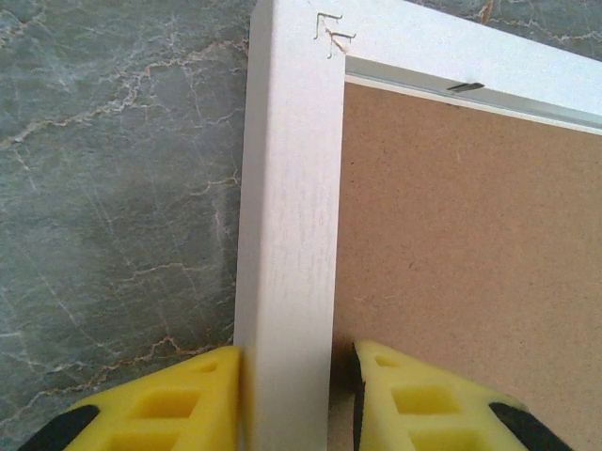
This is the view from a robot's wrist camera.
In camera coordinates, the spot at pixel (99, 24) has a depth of 0.09 m.
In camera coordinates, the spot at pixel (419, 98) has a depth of 0.11 m.
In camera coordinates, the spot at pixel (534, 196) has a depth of 0.13 m.
